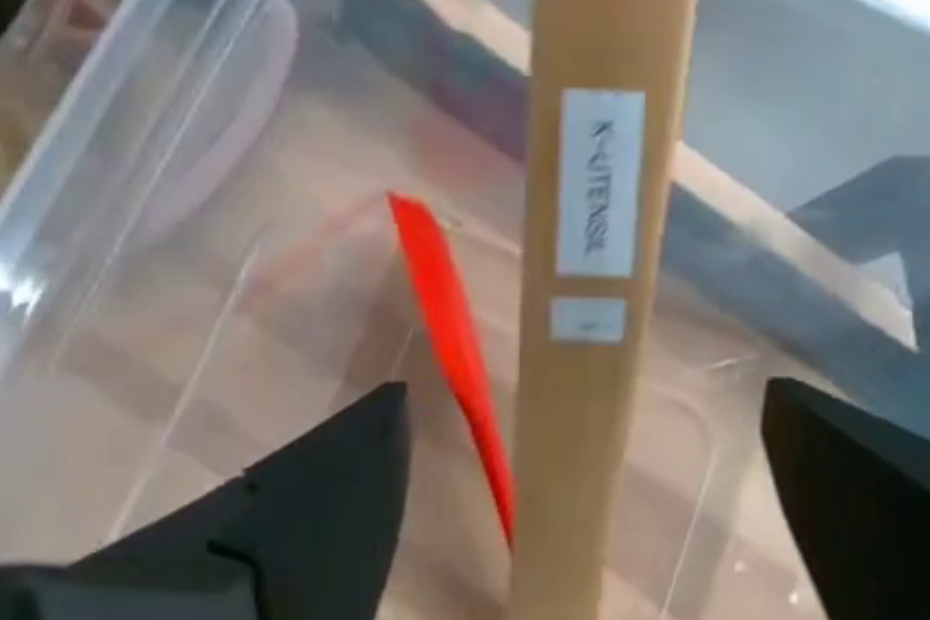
The gripper lines up with the red spatula seen at 457,360 by moving to the left.
Toward the pale wooden handle seen at 589,220, the red spatula seen at 457,360 must move in the image in this vertical direction: up.
The depth of the pale wooden handle seen at 589,220 relative to the red spatula seen at 457,360, from the camera's perspective: closer.
